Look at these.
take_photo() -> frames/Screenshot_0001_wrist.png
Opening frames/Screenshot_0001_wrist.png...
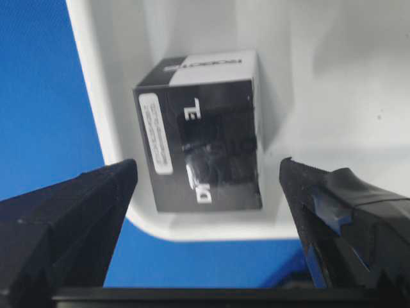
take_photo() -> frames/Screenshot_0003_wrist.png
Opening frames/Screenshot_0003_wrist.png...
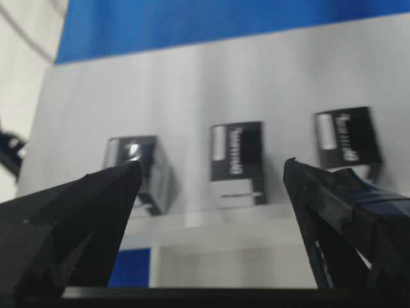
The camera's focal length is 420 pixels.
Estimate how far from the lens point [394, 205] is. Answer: ~100 millimeters
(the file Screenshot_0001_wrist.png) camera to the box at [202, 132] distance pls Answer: ~163 millimeters
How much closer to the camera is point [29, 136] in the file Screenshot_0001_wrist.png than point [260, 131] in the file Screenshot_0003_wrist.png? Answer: 128 millimeters
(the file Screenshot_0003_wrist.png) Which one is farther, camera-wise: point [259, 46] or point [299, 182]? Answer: point [259, 46]
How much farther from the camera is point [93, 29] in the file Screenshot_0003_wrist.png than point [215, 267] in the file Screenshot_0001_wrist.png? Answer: 398 millimeters
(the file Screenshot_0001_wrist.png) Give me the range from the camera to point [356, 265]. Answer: ~117 millimeters
